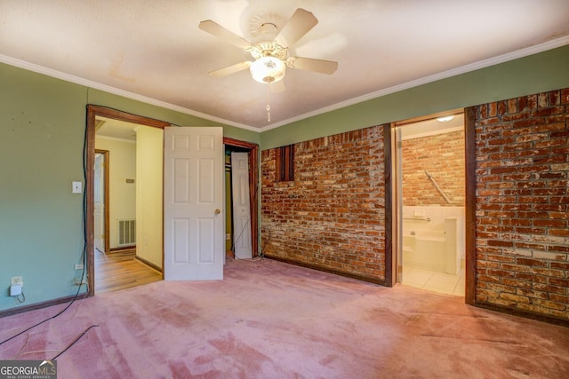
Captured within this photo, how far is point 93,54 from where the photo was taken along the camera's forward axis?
2.28 metres

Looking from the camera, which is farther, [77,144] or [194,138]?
[194,138]

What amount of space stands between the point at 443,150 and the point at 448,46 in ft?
9.33

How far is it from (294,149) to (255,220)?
1.52 meters

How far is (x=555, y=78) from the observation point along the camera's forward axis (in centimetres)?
214

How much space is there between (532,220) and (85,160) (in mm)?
4450

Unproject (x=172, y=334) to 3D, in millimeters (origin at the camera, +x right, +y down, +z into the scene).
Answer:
(-897, 1156, 2002)

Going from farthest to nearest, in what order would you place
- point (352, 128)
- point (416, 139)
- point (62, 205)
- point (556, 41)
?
point (416, 139) > point (352, 128) > point (62, 205) > point (556, 41)

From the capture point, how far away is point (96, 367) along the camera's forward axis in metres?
1.61

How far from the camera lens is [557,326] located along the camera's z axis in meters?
2.08

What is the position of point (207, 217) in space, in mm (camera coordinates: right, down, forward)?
(-1059, 392, 3457)

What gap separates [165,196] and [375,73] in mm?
2984

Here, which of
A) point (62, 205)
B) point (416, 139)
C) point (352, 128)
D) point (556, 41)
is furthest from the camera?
point (416, 139)

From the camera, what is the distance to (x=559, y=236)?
2.09 meters

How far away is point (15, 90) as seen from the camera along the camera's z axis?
2396mm

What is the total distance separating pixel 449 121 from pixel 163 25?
13.2 feet

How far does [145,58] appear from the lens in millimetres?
2344

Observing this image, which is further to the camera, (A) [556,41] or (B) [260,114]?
(B) [260,114]

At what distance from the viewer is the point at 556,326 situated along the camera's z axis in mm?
2084

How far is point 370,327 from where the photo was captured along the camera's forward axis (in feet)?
6.95

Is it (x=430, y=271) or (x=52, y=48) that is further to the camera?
(x=430, y=271)

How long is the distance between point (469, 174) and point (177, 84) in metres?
3.28

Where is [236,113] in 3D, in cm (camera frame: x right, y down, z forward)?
(-73, -118, 386)
